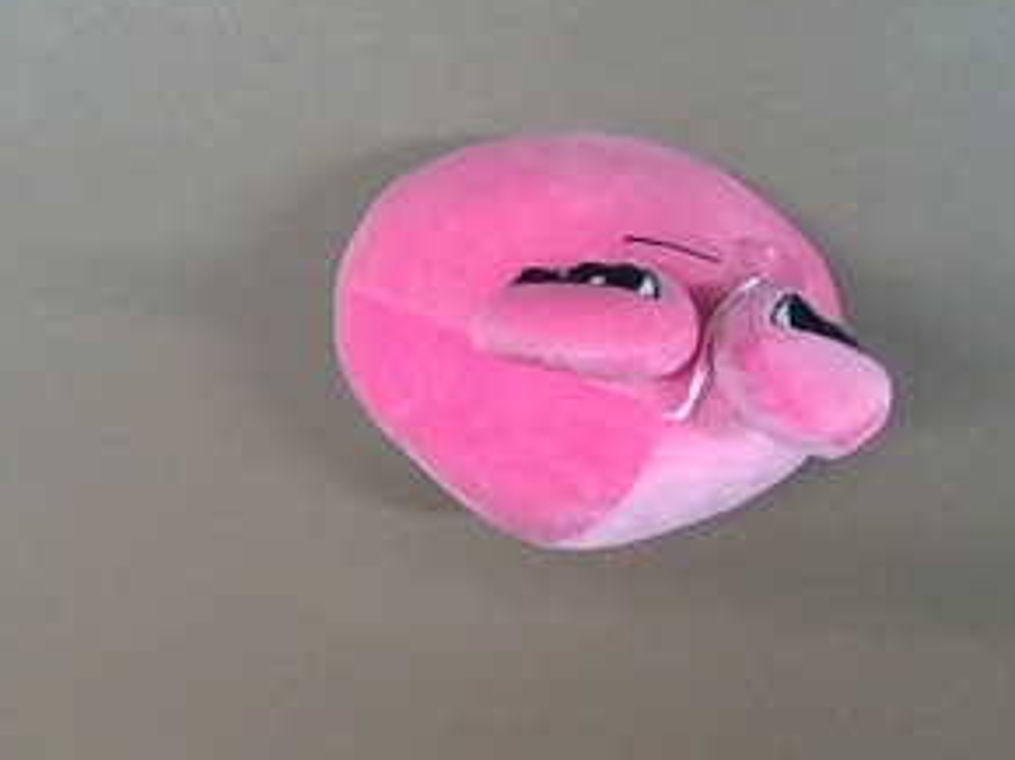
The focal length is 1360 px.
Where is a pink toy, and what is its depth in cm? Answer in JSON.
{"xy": [582, 320], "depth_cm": 37.7}
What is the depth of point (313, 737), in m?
0.62
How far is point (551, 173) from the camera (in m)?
0.45
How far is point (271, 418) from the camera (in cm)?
57.0
